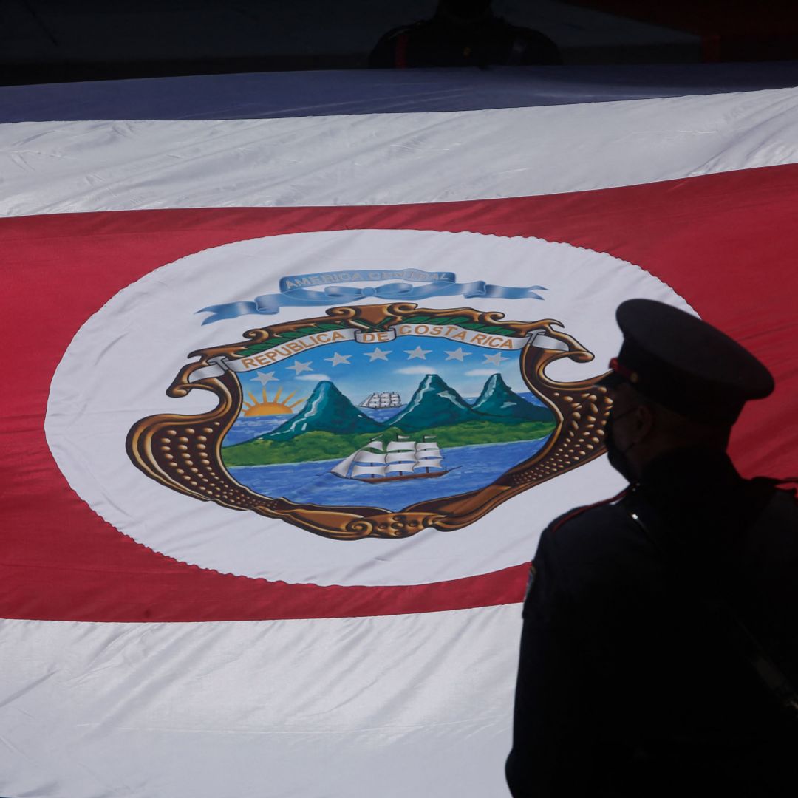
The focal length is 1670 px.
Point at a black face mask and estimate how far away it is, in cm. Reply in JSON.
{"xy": [616, 451], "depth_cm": 293.9}
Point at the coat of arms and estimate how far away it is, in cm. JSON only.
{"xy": [378, 418], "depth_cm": 427.2}
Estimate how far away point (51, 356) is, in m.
4.42
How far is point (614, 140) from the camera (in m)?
5.15
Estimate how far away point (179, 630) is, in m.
3.79
